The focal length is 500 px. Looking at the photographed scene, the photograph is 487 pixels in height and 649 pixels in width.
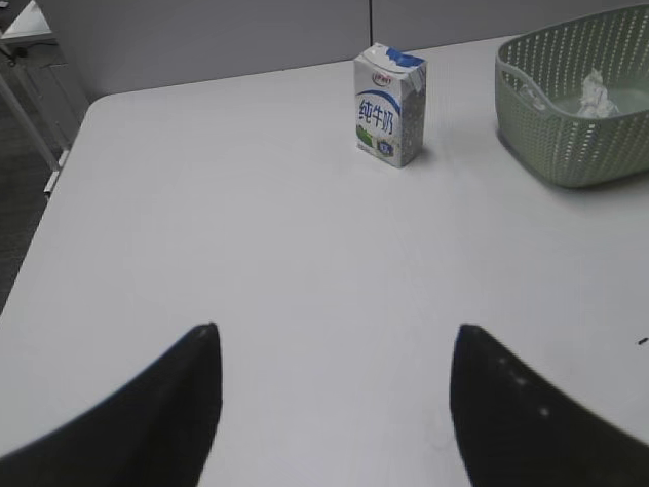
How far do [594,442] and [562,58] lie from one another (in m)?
0.55

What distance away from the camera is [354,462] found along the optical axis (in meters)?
0.33

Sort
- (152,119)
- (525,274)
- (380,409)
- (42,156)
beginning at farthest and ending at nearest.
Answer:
(42,156), (152,119), (525,274), (380,409)

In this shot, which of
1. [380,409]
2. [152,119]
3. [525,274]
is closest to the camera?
[380,409]

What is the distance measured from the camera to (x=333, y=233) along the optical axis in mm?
458

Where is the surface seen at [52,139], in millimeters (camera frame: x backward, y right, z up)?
(-1945, -1044, 401)

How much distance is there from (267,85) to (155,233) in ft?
0.88

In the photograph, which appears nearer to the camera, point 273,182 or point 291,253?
point 291,253

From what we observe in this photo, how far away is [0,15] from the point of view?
1.80 meters

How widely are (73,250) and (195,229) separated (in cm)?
11.1

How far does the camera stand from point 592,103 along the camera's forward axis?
518mm

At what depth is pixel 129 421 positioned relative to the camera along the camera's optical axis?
7.9cm

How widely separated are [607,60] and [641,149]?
0.17 meters

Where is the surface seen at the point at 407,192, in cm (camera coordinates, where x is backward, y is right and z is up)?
(-48.7, 8.0, 4.9)

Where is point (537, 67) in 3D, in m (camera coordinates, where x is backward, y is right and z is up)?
(-0.521, 0.220, 0.182)

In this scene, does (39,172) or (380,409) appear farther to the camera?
(39,172)

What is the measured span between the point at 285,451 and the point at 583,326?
0.23 metres

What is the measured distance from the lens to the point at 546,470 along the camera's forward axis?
73mm

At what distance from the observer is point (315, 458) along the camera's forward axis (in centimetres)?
32.8

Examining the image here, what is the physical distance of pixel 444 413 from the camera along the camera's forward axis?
0.34m

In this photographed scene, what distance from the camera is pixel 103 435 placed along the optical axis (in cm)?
7.5

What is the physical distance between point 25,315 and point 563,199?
47.7cm

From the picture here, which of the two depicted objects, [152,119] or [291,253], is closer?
[291,253]
